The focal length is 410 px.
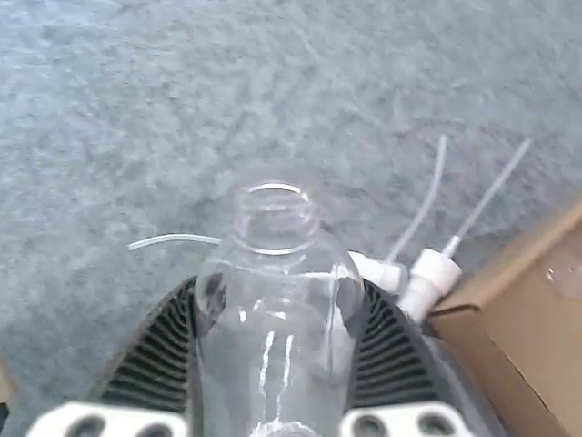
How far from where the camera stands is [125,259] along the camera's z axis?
22.1 centimetres

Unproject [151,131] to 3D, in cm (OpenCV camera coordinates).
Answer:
(-8.7, -5.2, 24.4)

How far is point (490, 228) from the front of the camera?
0.251m

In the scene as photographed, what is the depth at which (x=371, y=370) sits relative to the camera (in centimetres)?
9.3

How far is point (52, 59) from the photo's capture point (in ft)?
0.831

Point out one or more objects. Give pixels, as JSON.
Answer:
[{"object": "uncapped clear bottle", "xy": [273, 246]}]

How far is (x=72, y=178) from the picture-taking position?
0.231 metres

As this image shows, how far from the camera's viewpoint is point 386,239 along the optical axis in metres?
0.239

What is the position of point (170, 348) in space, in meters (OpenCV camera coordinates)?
(-0.030, 0.030, 0.097)

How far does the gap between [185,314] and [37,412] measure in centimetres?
14.3

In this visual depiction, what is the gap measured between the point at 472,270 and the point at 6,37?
0.319m

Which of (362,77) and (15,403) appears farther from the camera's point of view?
(362,77)

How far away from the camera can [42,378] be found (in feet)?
0.656

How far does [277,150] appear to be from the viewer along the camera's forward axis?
249 millimetres

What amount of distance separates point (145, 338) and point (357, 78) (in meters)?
0.225

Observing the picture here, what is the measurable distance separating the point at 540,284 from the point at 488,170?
0.079 meters

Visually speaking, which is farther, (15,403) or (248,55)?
(248,55)

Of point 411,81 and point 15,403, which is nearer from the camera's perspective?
point 15,403
